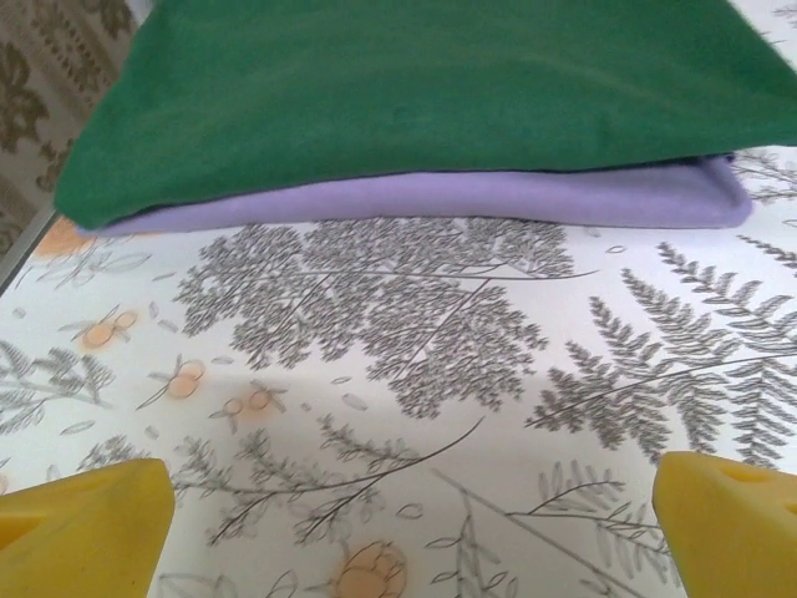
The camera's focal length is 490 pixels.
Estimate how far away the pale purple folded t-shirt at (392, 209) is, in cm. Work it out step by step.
Real span ≈ 25.8 cm
Opposite edges: (106, 226), (745, 190)
Apparent span = sqrt((745 - 106)^2 + (226 - 190)^2) = 640 px
Depth = focal length * real span / apparent span = 490 * 25.8 / 640 = 19.8 cm
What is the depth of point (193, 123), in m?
0.196
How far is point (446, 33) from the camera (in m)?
0.202
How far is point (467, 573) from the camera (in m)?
0.128
